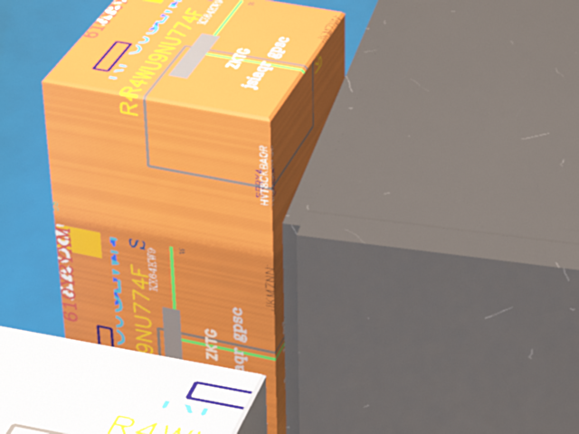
Q: Depth check: is the point at <140, 391> in front of the point at <280, 231> from the camera's point of view?
A: yes
Q: Is it more than 64cm from the camera to the point at <356, 190>?
A: no
Q: What depth does the camera see the point at <518, 416> at (cm)? Tell me briefly.
A: Close to 38.8cm.
Q: How far apart, point to point, are the point at <356, 190> and the point at <140, 391> (cm)? Tell me briefly.
A: Looks like 11.2cm.
Q: Determine the additional camera distance of the point at <349, 33> over the point at <205, 255>. Measure in cm. Answer in a sentence.
A: The point at <349, 33> sits 221.1cm further back.
